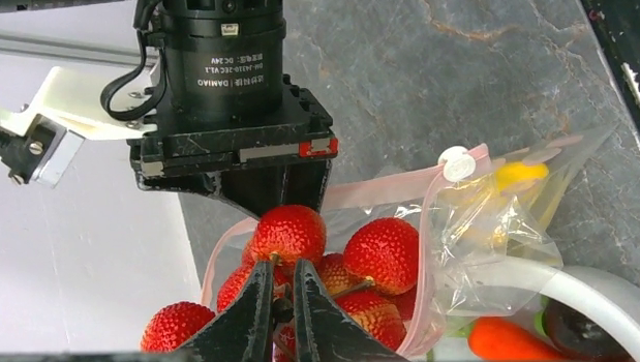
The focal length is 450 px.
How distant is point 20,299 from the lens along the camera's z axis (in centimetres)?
64.8

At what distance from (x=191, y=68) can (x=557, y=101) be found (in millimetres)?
318

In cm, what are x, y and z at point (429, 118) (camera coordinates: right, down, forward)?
(11.1, -6.4, 47.1)

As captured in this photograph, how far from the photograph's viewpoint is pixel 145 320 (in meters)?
0.76

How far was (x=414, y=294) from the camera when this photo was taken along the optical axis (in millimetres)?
213

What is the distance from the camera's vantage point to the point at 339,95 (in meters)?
0.55

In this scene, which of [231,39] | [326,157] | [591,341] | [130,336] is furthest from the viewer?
[130,336]

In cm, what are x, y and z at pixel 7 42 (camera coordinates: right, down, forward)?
(-54.4, -24.1, 75.2)

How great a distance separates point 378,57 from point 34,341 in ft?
2.12

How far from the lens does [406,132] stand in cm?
49.1

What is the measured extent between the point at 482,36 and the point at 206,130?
0.32m

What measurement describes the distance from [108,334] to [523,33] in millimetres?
724

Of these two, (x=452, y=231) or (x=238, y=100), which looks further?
(x=452, y=231)

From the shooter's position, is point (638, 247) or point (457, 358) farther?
point (457, 358)

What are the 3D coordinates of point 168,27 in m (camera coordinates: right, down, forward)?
(-0.065, -0.065, 0.191)

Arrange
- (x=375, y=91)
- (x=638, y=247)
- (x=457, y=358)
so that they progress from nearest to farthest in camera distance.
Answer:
(x=638, y=247), (x=457, y=358), (x=375, y=91)

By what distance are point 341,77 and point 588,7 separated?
25.9 cm

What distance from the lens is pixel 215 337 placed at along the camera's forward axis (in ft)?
0.26

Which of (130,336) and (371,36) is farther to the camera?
(130,336)

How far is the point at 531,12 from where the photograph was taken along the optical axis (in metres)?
0.40

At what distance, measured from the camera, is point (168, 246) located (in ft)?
2.73

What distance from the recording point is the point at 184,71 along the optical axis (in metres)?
0.20

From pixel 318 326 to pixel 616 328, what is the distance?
0.722ft
